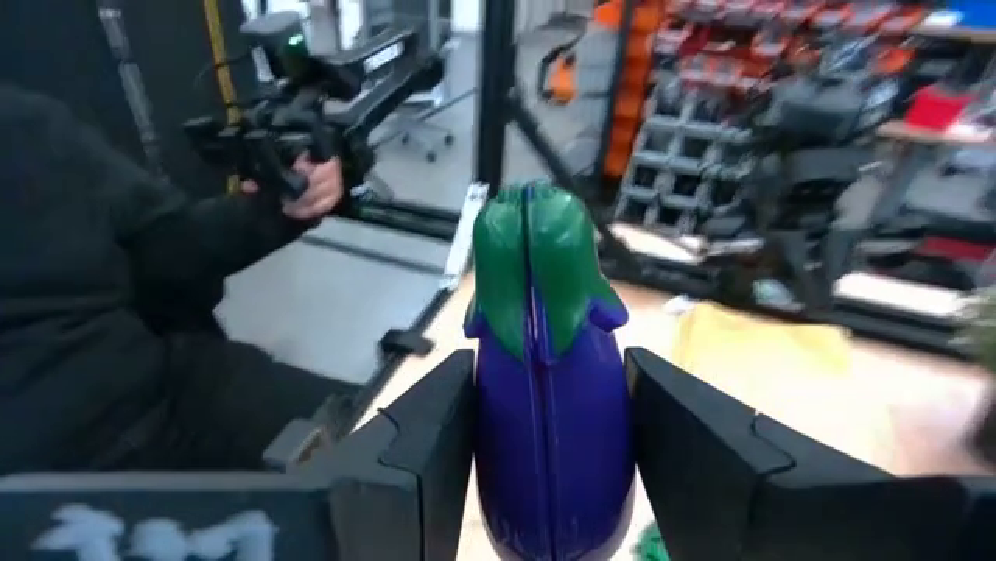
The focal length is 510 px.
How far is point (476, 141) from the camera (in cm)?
66.0
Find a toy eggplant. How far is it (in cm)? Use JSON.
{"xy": [548, 310], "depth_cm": 8.2}
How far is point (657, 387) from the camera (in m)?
0.085
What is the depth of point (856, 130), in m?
0.444
